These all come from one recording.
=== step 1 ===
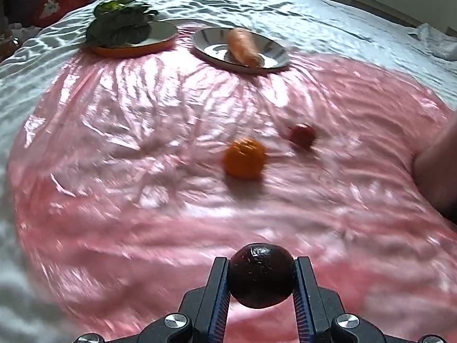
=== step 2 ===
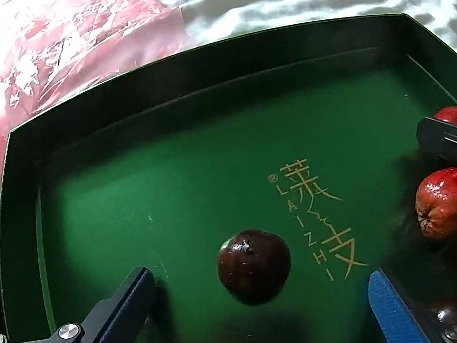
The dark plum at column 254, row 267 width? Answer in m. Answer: about 0.028 metres
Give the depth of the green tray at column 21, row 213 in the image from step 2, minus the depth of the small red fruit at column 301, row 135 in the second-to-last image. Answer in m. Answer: -0.221 metres
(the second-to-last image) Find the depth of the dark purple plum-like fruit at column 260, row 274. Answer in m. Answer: about 0.104 metres
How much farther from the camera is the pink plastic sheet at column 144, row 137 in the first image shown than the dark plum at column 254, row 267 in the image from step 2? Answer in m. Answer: 0.187 metres
